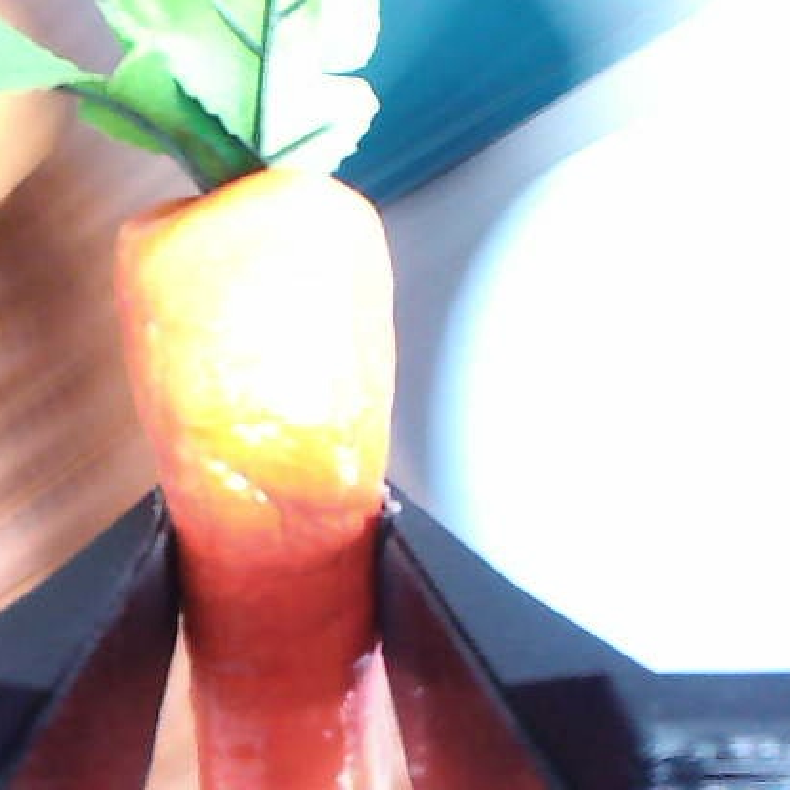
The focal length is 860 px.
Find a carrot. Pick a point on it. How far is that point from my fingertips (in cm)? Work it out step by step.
Where the fingertips would meet: at (275, 508), depth ≈ 13.3 cm
Carrot: at (254, 285), depth ≈ 10.0 cm
Forward = object depth - fingertip depth = 10.0 - 13.3 = -3.3 cm
Right of the fingertips ≈ -0.2 cm
Down from the fingertips ≈ -3.2 cm
Total distance = sqrt(forward^2 + right^2 + down^2) = sqrt((-3.3)^2 + (-0.2)^2 + (-3.2)^2) = 4.6 cm
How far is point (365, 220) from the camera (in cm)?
10.9
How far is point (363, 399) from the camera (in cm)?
10.6
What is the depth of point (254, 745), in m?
0.115
